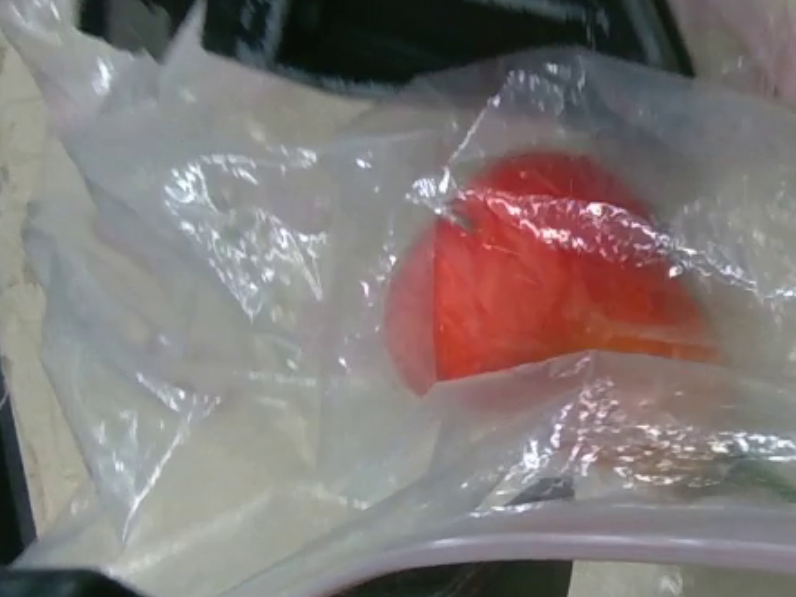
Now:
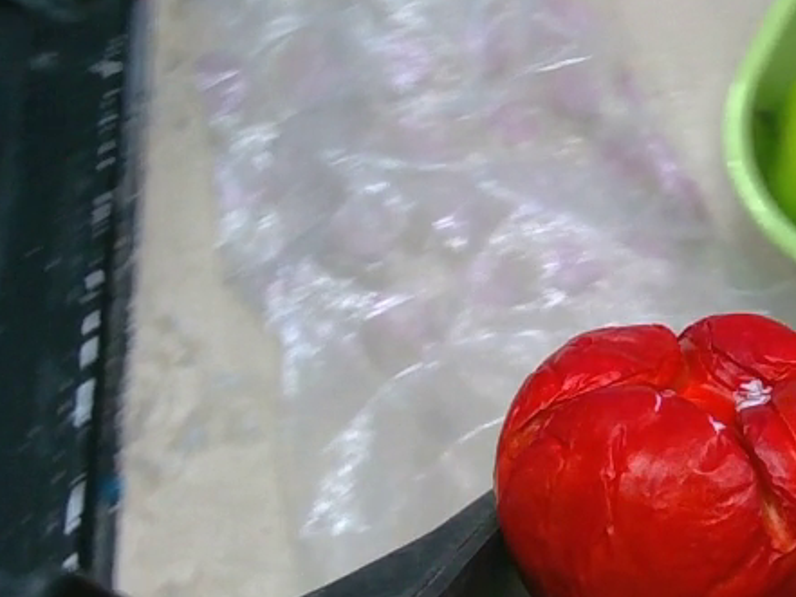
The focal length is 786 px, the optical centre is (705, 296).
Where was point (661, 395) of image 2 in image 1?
moved
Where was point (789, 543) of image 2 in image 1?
moved
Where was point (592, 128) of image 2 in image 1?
hidden
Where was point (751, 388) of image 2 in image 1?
moved
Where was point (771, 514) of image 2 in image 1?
moved
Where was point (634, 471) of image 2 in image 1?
moved
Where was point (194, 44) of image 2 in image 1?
[11, 144]
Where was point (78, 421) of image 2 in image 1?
out of view
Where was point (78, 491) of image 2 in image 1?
out of view
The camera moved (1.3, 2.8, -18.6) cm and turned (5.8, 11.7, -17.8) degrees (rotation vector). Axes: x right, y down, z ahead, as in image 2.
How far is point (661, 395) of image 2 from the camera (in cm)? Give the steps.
In image 1: it moved, so can't triangulate
Estimated depth ≈ 10.7 cm
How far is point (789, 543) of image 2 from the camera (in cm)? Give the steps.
In image 1: it moved, so can't triangulate
Estimated depth ≈ 10.0 cm
